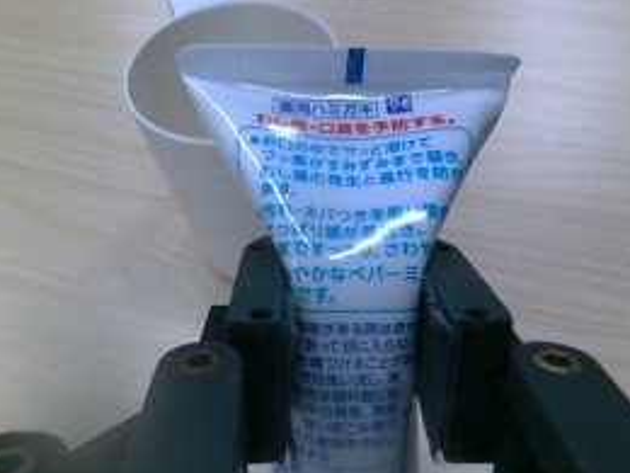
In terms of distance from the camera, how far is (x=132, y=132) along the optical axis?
31.0cm

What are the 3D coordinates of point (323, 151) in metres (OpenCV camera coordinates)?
(0.001, -0.014, 0.090)

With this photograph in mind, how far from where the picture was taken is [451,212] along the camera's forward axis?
0.263 metres

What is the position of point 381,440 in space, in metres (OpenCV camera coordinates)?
(0.011, 0.035, 0.089)

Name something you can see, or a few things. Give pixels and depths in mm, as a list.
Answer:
- white toothpaste tube (345, 185): 89 mm

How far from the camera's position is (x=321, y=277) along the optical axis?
87mm

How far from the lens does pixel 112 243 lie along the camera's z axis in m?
0.264

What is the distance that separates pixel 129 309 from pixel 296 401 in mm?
174

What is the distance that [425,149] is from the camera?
9.1 cm

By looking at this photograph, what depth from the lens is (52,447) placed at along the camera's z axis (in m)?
0.059

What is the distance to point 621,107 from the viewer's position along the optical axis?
0.297 metres

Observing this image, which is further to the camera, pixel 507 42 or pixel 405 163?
pixel 507 42

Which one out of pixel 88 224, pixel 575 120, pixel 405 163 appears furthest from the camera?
pixel 575 120

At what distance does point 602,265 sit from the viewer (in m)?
0.242

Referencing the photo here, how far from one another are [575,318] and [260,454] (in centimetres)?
19.1

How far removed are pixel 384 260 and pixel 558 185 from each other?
8.47 inches

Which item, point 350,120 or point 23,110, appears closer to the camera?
point 350,120

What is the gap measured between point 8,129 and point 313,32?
8.96 inches
